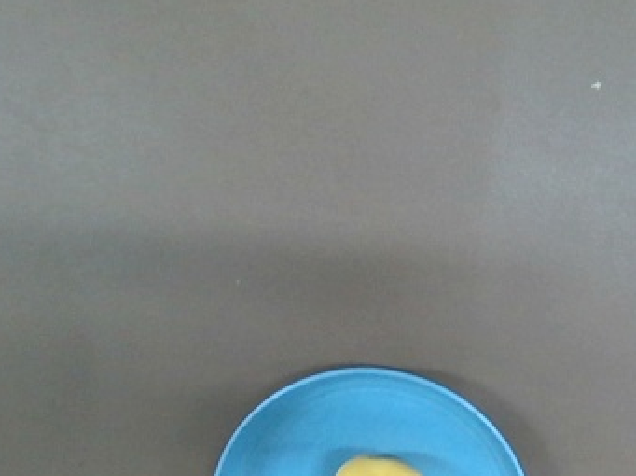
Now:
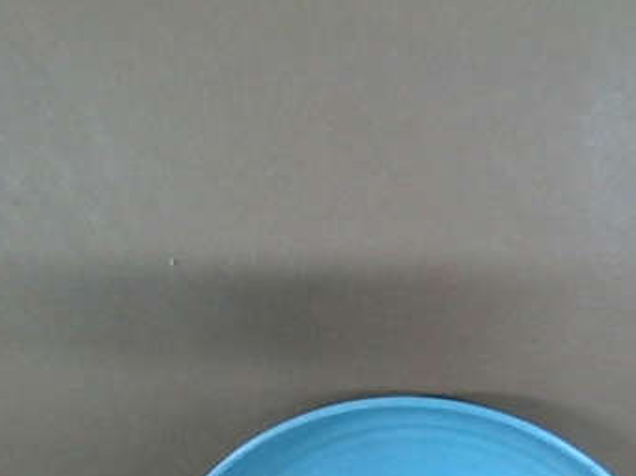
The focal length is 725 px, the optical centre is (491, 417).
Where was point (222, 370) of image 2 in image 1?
[268, 344]
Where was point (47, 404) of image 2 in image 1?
[158, 357]
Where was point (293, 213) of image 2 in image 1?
[318, 257]
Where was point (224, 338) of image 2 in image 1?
[271, 326]
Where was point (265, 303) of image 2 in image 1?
[297, 307]
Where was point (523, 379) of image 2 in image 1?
[445, 362]
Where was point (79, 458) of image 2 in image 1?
[175, 391]
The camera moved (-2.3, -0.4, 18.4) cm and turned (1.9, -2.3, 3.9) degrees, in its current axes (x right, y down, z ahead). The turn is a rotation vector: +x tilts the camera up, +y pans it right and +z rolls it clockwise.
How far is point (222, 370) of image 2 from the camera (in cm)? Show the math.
Match in image 1: (268, 344)
Lens distortion: small
Corrected for the turn = (268, 344) rotated by (-1.9, 2.3, -3.9) degrees = (296, 383)
Shift in x = 296 - 222 = 74 px
Pixels from centre = 296 - 491 = -195 px
Depth = (focal length * move right - pixels from centre * move ahead) / shift = (725 * (-2.3) - (-195) * 18.4) / 74 = (-1667.5 - (-3588)) / 74 = 1920.5 / 74 = 26.0 cm
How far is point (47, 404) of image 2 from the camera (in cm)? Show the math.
Match in image 1: (158, 357)
Lens distortion: small
Corrected for the turn = (158, 357) rotated by (-1.9, 2.3, -3.9) degrees = (191, 403)
Shift in x = 191 - 47 = 144 px
Pixels from centre = 191 - 491 = -300 px
Depth = (focal length * move right - pixels from centre * move ahead) / shift = (725 * (-2.3) - (-300) * 18.4) / 144 = (-1667.5 - (-5520)) / 144 = 3852.5 / 144 = 26.8 cm
